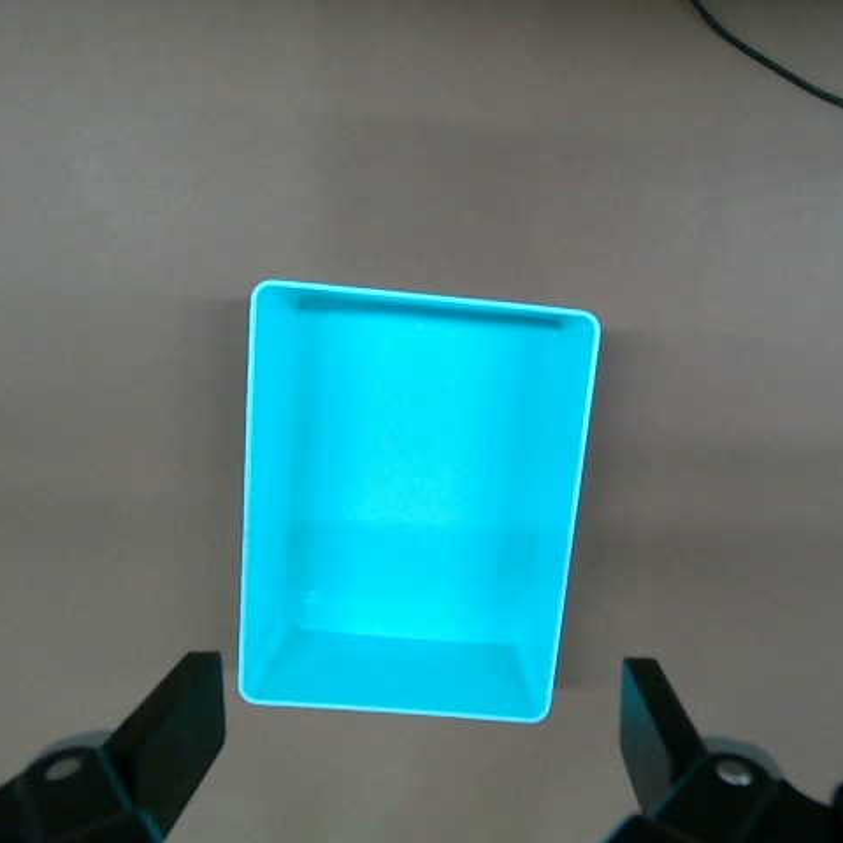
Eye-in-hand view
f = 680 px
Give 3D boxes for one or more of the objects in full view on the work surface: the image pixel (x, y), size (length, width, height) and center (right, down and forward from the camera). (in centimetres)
- blue plastic bin: [413, 461]; [31.6, 23.7, 9.8]; [-0.6, 6.1, 54.1] cm

